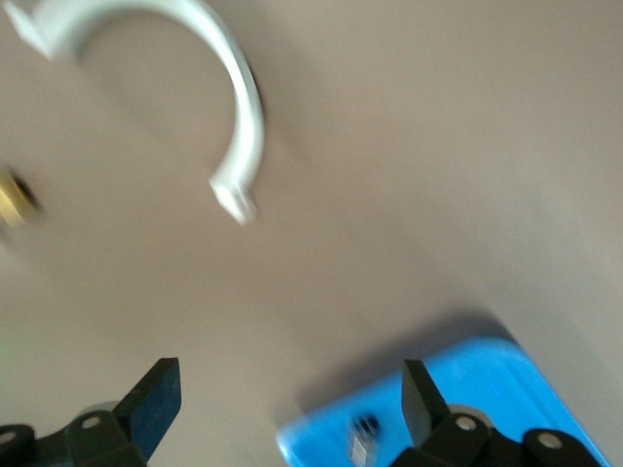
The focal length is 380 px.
1. Fingertips: closer than 44 cm to the white curved clamp?
Yes
